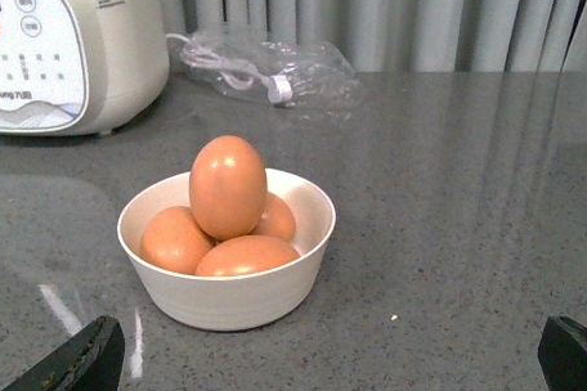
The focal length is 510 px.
**Question:** distance gripper fingertips→the white bowl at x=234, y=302 (centimeters)? Digits only.
**Answer:** 15.0

**Question:** distance gripper fingertips→the egg at x=229, y=180 (centimeters)? Digits only.
**Answer:** 16.8

